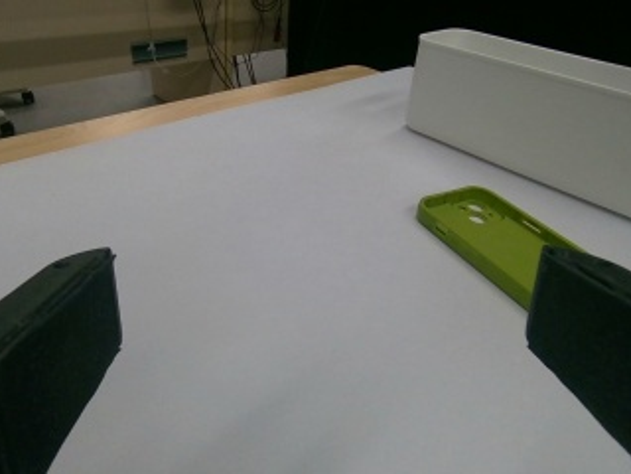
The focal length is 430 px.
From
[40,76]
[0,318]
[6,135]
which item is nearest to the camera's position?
[0,318]

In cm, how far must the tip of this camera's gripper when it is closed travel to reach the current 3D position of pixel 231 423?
11.2

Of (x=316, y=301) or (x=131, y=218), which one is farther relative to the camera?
(x=131, y=218)

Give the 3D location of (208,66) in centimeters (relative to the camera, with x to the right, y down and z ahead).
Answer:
(-43.8, -69.3, 170.1)

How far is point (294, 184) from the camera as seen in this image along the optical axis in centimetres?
36.1

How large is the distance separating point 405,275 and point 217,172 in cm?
18.0

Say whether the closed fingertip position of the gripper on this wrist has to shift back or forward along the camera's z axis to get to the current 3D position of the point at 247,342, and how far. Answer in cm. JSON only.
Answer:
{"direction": "forward", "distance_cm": 11.1}

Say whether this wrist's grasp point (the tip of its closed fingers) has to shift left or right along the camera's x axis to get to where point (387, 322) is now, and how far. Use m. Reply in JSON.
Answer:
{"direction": "right", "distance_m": 0.041}

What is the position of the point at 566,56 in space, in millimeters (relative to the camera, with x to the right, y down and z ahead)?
(241, -174, 432)

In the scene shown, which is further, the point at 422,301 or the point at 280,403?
the point at 422,301

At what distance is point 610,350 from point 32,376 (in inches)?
3.56

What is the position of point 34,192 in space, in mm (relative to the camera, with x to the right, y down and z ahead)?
(-212, -34, 305)

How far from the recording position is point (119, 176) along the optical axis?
0.338 metres

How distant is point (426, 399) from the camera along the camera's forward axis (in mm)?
213

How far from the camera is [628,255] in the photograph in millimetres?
339

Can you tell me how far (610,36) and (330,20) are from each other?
30.34 inches

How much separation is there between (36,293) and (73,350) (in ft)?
0.039

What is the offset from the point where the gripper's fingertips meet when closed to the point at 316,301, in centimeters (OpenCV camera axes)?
(0.0, 3.1, 14.3)

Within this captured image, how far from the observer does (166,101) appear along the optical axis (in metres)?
2.010

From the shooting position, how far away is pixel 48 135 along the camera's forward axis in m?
0.418

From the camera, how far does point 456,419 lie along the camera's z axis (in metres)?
0.207

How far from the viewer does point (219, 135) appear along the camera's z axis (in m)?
0.420

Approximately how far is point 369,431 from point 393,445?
0.037 ft

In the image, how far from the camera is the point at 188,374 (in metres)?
0.204

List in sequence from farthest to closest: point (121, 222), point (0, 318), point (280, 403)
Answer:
point (121, 222)
point (280, 403)
point (0, 318)

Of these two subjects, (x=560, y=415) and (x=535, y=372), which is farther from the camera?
(x=535, y=372)

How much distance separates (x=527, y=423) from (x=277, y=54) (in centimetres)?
190.0
